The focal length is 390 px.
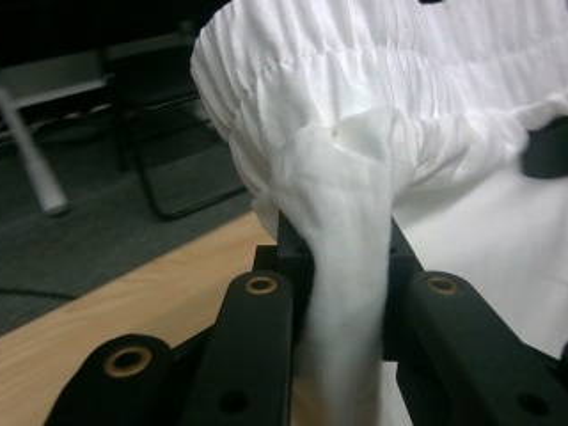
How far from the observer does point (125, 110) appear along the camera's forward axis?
44.73 inches

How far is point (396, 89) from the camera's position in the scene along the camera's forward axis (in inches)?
4.91

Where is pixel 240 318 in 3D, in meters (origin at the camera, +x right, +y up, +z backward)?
(-0.007, -0.018, -0.067)

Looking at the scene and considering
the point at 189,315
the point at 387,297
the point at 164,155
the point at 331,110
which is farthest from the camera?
the point at 164,155

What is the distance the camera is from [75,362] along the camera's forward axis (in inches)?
13.23

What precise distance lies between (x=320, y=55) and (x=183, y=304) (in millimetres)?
318

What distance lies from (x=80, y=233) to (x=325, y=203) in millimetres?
1428

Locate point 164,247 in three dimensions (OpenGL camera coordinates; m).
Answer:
(-0.391, -0.113, -1.266)

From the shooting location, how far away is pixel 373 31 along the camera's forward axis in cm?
13.0

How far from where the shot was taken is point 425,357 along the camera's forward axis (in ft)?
0.221

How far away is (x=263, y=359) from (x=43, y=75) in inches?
68.71

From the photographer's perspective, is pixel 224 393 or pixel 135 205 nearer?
pixel 224 393

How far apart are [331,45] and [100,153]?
5.920 feet

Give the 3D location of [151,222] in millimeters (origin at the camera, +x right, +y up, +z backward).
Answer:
(-463, -34, -1360)

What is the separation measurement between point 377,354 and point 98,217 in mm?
1469

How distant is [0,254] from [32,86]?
63.7 centimetres

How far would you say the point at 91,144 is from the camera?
177.6 centimetres

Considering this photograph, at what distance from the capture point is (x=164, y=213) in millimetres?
1363

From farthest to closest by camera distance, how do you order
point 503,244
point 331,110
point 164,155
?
point 164,155 > point 503,244 > point 331,110

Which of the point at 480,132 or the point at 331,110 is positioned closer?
the point at 331,110

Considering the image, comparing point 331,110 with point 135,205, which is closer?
point 331,110

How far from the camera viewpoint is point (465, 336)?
0.199 ft

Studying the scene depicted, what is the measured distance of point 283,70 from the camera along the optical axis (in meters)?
0.111
